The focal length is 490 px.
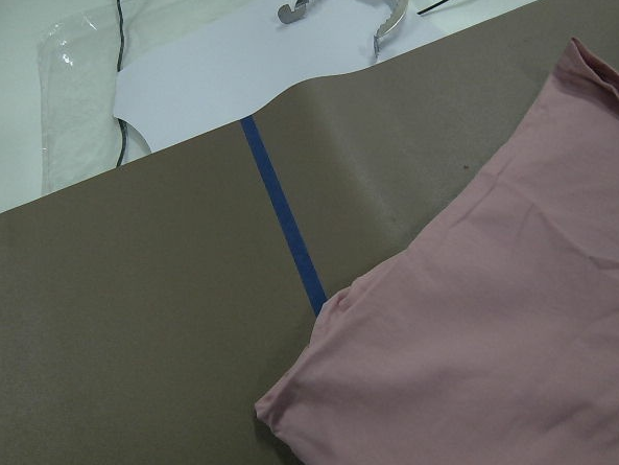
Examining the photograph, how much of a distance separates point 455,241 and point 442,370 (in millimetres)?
77

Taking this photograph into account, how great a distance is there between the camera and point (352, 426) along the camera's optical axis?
9.84 inches

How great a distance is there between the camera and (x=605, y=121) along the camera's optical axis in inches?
12.28

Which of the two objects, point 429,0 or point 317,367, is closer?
point 317,367

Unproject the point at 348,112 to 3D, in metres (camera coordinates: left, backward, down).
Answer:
(-0.028, -0.354, -0.087)

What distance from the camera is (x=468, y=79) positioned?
13.79 inches

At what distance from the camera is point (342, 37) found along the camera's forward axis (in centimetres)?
54.5

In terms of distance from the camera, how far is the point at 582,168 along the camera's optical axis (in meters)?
0.298

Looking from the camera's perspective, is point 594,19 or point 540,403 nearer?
point 540,403

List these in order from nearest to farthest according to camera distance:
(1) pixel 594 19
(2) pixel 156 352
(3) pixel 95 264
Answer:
1. (2) pixel 156 352
2. (3) pixel 95 264
3. (1) pixel 594 19

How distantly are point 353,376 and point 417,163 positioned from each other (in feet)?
0.479

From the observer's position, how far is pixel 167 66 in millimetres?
572

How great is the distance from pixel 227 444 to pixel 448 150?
0.739 feet

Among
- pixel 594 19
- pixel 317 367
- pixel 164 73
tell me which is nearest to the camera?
pixel 317 367

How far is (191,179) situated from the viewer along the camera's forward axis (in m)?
0.350

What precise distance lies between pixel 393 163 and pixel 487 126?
0.228ft

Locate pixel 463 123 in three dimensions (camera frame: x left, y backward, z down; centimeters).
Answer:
(-10.6, -33.2, -7.4)

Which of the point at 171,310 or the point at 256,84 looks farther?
the point at 256,84

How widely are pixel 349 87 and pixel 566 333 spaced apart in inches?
8.81

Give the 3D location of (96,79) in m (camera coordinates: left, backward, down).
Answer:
(0.257, -0.589, -0.184)

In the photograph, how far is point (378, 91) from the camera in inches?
14.15

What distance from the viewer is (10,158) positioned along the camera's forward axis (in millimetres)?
553

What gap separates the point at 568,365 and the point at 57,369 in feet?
0.950
